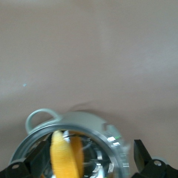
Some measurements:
> What distance is the plain brown table covering at column 100, row 48 from the robot's fingertips?
[1] 29.3 cm
[2] 64.0 cm
1
> Ignoring left-right and up-down, how far ahead of the fingers along the gripper's axis is the round grey-green pot at column 89, row 124?
[1] 13.3 cm
[2] 20.7 cm
1
> To aim at the tapered yellow-orange corn cob at column 62, row 159, where should the TCP go, across and up or down?
[1] 5.9 cm left, 7.5 cm up
[2] 5.9 cm right, 7.5 cm up
[3] 5.9 cm left, 7.5 cm down
[4] 5.9 cm right, 7.5 cm down
3
> How far does the hand need to go straight ahead to be even with the tapered yellow-orange corn cob at column 62, row 159?
[1] 15.1 cm
[2] 2.5 cm
[3] 8.3 cm
[4] 4.6 cm
3
> I'm aiming for the round grey-green pot at column 89, row 124: left or right from here?
[1] right
[2] left
2
